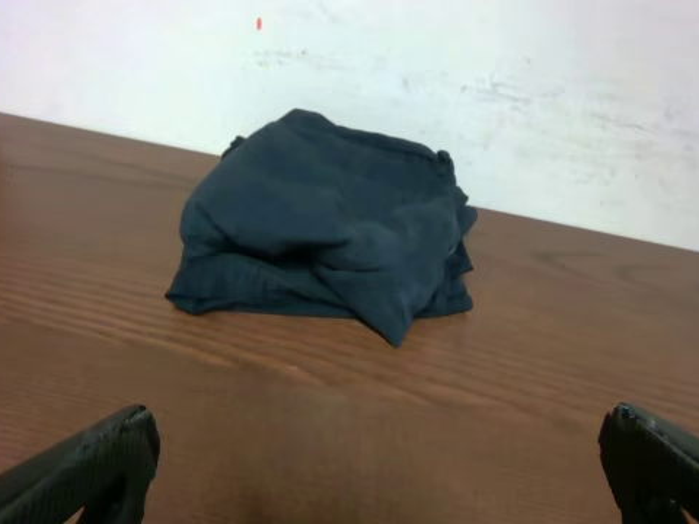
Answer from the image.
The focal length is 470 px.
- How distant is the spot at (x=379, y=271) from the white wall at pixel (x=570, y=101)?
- 34.5 cm
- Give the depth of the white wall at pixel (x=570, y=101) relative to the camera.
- 52.3 cm
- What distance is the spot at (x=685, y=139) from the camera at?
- 52.2 cm
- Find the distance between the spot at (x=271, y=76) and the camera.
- 56.2 cm
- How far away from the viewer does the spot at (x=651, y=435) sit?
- 7.6 cm
